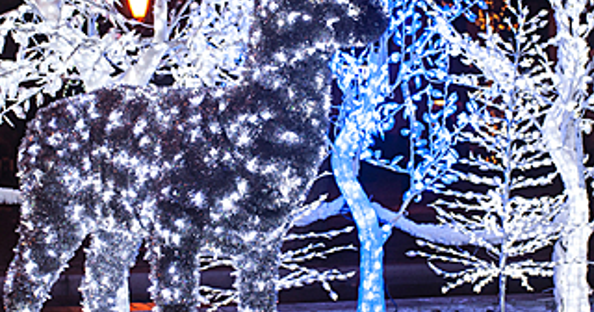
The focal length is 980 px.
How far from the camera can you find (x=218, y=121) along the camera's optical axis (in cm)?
477

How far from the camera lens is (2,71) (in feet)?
25.3

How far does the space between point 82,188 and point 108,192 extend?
0.82ft

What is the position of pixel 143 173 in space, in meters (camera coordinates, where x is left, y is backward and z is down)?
(0.78, -5.00, 0.09)

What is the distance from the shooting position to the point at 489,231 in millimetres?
8502

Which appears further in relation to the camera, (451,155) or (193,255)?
(451,155)

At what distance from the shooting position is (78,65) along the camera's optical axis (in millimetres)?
8040

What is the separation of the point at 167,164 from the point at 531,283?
9.82 metres

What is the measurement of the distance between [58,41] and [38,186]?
8.77 feet

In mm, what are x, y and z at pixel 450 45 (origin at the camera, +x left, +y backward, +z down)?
(-1359, -8638, -980)

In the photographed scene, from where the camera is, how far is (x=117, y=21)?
8.07 m

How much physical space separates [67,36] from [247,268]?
3672 mm

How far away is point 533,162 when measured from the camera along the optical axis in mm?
8335

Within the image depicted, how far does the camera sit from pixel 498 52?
8490 mm

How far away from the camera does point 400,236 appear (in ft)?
64.5

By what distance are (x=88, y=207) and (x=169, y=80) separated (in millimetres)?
8547

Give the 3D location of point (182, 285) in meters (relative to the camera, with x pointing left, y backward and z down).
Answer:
(0.55, -4.80, 0.62)

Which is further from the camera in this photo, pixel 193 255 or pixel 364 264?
pixel 364 264

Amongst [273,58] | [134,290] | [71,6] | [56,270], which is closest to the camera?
[273,58]

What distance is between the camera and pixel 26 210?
5590 millimetres

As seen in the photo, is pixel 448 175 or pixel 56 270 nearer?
pixel 56 270

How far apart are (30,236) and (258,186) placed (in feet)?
5.19

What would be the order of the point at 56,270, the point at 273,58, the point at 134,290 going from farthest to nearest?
1. the point at 134,290
2. the point at 56,270
3. the point at 273,58
